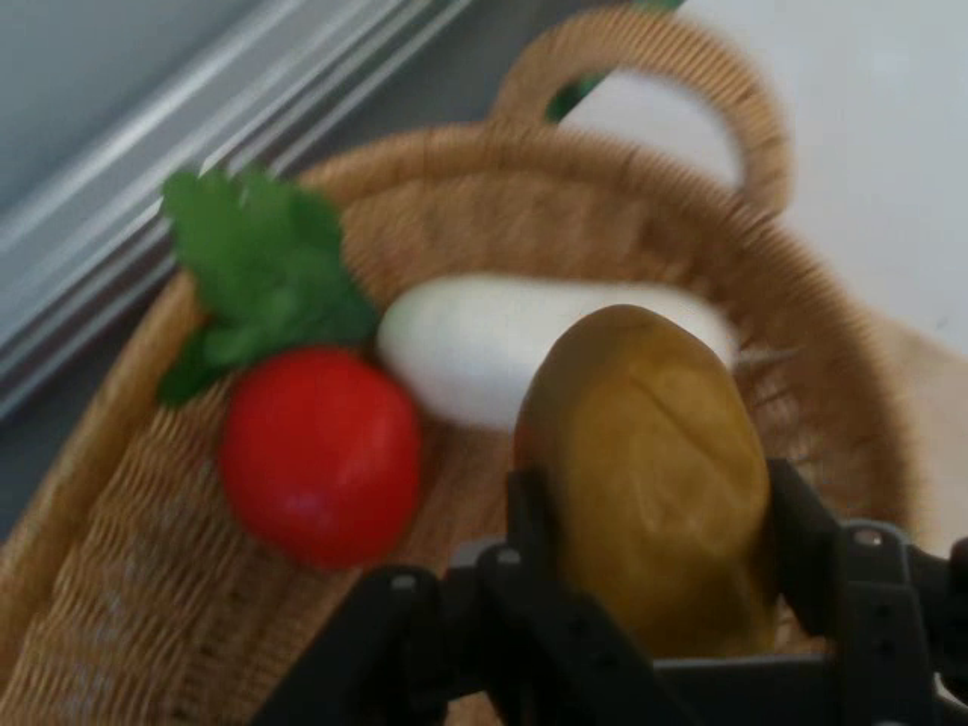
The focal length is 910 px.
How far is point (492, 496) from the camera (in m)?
0.340
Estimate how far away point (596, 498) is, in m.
0.159
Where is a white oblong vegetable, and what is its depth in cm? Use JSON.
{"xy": [471, 341], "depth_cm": 30.7}
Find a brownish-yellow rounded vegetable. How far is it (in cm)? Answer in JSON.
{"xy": [651, 477], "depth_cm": 15.8}
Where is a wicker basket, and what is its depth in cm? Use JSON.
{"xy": [123, 607], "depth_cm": 29.4}
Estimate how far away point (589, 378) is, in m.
0.173
